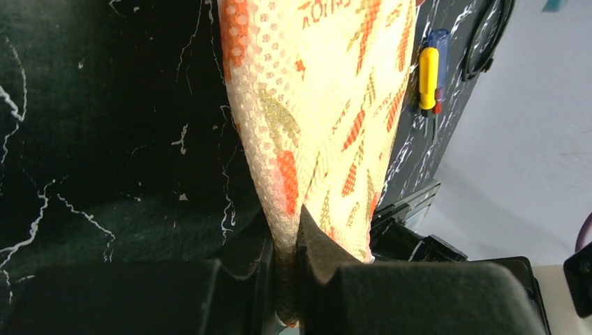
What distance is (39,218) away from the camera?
0.12 metres

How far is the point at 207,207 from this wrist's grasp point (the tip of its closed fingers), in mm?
61

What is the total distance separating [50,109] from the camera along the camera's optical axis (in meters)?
0.11

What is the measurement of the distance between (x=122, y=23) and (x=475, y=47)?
0.52 m

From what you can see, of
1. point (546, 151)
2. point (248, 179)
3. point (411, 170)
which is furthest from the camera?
point (546, 151)

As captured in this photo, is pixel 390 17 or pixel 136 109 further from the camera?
pixel 390 17

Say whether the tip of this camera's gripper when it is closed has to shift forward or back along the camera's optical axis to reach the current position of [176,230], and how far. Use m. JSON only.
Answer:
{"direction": "forward", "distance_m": 0.026}

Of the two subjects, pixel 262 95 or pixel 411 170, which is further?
pixel 411 170

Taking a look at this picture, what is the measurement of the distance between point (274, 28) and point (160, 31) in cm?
6.5

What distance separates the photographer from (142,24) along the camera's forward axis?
4.60 inches

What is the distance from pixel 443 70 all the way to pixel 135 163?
0.35 meters

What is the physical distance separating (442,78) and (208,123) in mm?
310

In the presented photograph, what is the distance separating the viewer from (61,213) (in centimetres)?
12.4

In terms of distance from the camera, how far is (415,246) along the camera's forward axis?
451mm

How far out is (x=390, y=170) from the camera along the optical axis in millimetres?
412

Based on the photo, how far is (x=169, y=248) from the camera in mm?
177

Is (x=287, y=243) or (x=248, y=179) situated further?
(x=248, y=179)

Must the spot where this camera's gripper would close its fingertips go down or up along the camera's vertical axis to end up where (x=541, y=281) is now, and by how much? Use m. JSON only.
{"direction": "down", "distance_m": 0.064}

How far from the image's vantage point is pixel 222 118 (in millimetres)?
165

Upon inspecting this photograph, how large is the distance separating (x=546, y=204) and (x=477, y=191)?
115 mm

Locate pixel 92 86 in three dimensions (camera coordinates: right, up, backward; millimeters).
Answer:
(-75, 32, -113)

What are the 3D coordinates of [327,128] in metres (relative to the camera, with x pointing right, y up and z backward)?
(0.016, 0.019, -0.133)

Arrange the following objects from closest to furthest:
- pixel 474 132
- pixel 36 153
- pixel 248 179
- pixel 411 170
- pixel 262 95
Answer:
1. pixel 262 95
2. pixel 36 153
3. pixel 248 179
4. pixel 411 170
5. pixel 474 132

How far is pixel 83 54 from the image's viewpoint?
0.11m

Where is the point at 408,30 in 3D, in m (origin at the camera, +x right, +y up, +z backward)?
(0.074, 0.087, -0.187)

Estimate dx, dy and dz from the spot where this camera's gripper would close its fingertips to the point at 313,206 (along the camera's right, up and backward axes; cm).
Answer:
(1.4, 0.0, 0.4)

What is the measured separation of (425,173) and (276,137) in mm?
547
